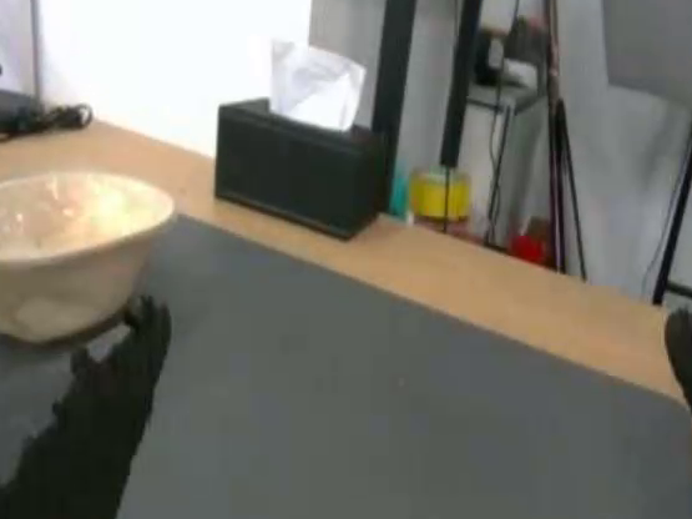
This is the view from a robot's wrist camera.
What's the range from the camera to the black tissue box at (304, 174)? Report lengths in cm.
It's 76 centimetres away.

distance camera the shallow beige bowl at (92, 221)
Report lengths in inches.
The depth is 22 inches.

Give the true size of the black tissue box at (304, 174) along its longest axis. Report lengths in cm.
Looks like 24 centimetres.

